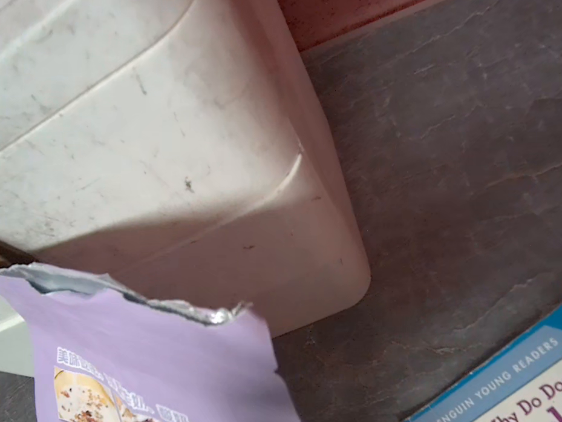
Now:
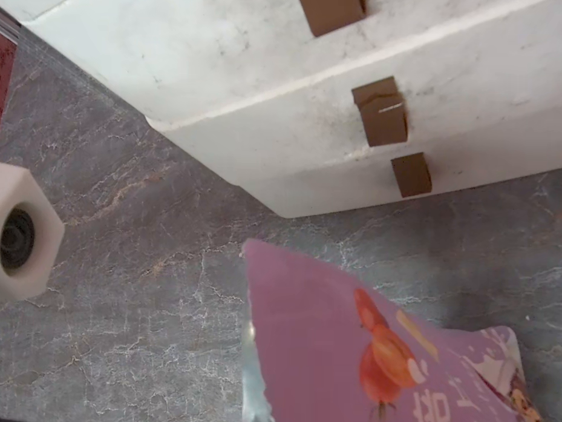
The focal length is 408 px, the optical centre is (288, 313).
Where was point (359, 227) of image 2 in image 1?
hidden
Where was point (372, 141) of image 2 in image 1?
hidden
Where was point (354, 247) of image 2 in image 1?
hidden
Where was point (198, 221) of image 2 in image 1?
hidden
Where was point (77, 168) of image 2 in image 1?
out of view
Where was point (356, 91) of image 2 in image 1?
hidden
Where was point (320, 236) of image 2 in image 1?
hidden
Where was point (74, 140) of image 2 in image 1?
out of view
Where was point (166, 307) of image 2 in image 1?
out of view
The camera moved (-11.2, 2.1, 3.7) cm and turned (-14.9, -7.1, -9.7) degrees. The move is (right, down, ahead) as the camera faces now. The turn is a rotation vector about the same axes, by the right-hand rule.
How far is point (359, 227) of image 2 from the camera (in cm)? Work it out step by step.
In image 1: hidden, so can't triangulate
Estimated depth: about 33.6 cm
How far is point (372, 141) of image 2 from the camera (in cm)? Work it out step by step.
In image 1: hidden, so can't triangulate
Estimated depth: about 22.1 cm
